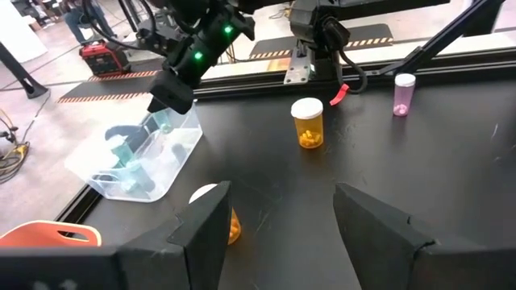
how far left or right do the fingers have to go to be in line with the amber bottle right by 5.6 cm
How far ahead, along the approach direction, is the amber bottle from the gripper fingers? 26.9 cm
